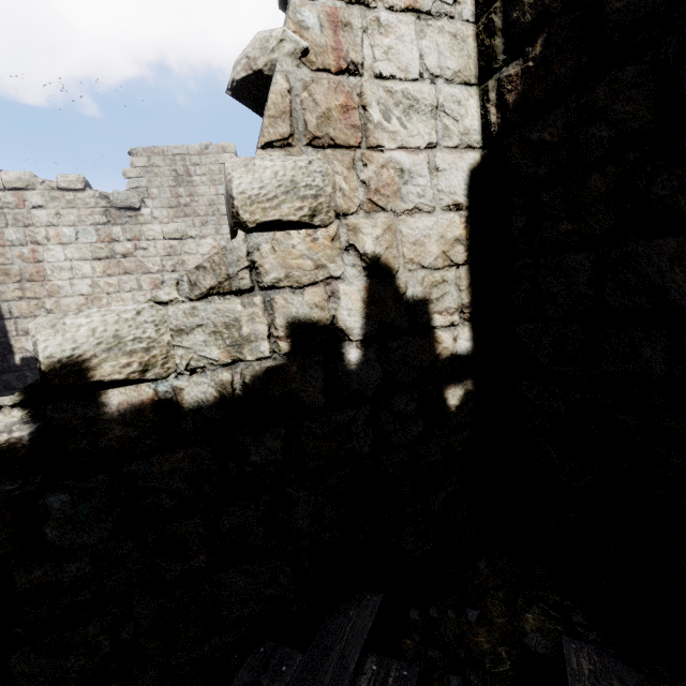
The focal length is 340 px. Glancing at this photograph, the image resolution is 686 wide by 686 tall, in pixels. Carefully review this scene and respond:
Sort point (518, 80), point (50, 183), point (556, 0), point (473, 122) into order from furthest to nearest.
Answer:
point (50, 183)
point (473, 122)
point (518, 80)
point (556, 0)

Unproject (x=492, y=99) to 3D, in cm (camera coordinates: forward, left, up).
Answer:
(269, -117, 191)

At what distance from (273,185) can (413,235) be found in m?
1.12

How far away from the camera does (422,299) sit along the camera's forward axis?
279 centimetres

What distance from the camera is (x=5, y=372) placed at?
9.29 meters

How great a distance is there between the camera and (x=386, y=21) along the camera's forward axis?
2.49 metres

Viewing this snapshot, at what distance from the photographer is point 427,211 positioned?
8.98 feet

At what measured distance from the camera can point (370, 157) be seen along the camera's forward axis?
2.54m

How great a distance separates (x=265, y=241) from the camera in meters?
2.33

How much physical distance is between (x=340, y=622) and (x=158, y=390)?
2.15m

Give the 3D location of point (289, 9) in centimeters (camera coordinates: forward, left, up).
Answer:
(226, 35, 220)

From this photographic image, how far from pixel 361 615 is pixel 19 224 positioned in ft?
39.8

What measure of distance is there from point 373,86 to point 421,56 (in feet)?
1.64

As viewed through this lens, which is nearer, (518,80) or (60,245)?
(518,80)

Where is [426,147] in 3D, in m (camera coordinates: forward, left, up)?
(2.69, -0.65, 1.53)

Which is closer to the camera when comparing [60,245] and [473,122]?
[473,122]

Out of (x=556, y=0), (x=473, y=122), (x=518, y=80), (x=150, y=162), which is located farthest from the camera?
(x=150, y=162)

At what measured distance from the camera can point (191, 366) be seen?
2236 millimetres

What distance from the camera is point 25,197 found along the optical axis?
9141 mm

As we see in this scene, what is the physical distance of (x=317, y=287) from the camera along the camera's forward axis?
2484 millimetres

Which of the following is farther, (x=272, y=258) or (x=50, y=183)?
(x=50, y=183)

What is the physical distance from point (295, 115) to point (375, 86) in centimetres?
67

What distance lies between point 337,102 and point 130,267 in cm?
980
